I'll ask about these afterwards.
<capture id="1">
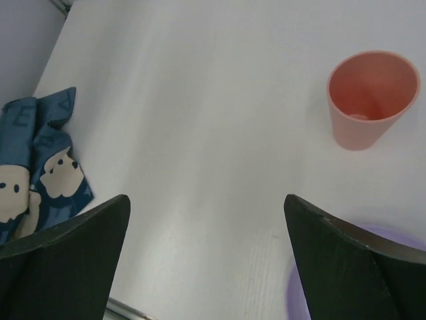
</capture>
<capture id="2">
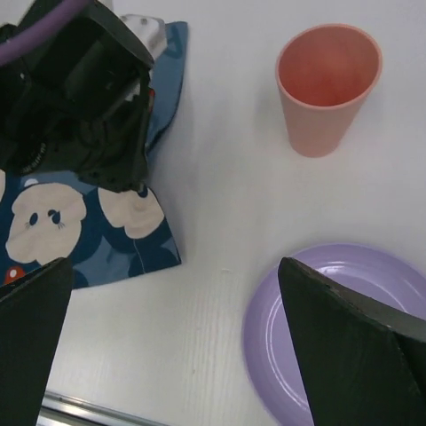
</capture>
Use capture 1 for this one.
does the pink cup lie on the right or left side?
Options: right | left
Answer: right
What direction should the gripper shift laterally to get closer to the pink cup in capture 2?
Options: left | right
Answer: right
